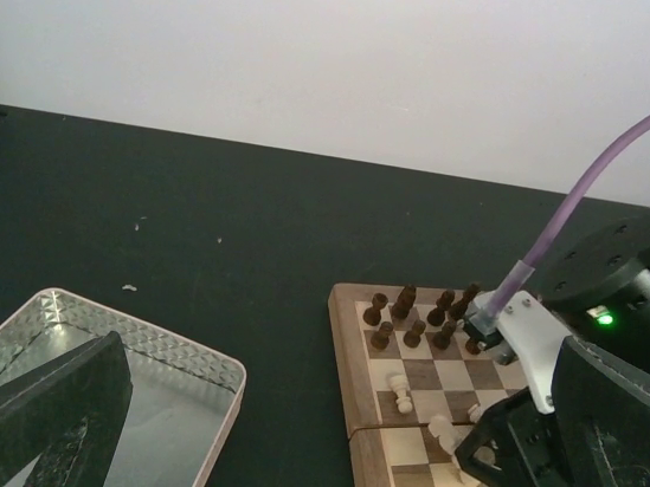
Measured at the fingertips, my distance to the board at [452, 380] is 34.5 cm.
Right now, the silver tray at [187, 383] is 31.7 cm from the gripper tips.
